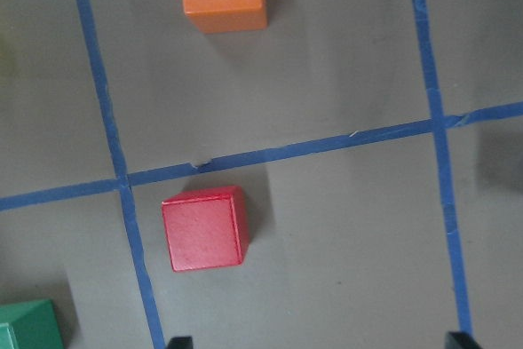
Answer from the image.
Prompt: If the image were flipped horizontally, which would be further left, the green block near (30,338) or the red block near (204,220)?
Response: the red block

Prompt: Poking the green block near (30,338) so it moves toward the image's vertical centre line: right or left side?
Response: left

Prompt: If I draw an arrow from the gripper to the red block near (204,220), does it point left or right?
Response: left

